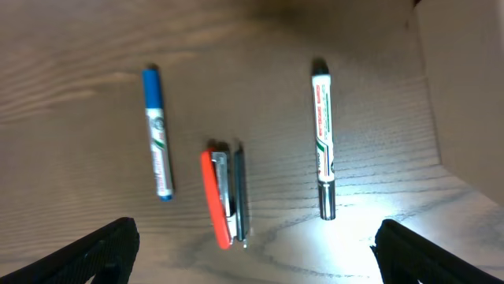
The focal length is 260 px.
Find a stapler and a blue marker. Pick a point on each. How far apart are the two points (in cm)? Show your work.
Stapler: at (226, 201), depth ≈ 25.5 cm
Blue marker: at (154, 111), depth ≈ 25.9 cm
Difference across the image ≈ 11.6 cm
Depth difference = 25.9 - 25.5 = 0.4 cm
Total distance = √(difference across the image² + depth difference²) = √(11.6² + 0.4²) = 11.6 cm
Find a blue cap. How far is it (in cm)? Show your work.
Pixel: (150, 74)
Edge pixels: (150, 68), (154, 108)
Apparent size = √((154 - 150)² + (108 - 68)²) = 40 px
Real size ≈ 4.0 cm
Distance = focal length × real size / apparent size = 260 × 4.0 / 40 = 26.0 cm
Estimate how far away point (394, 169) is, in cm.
22.5
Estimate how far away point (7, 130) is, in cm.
33.9
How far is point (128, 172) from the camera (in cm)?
30.0
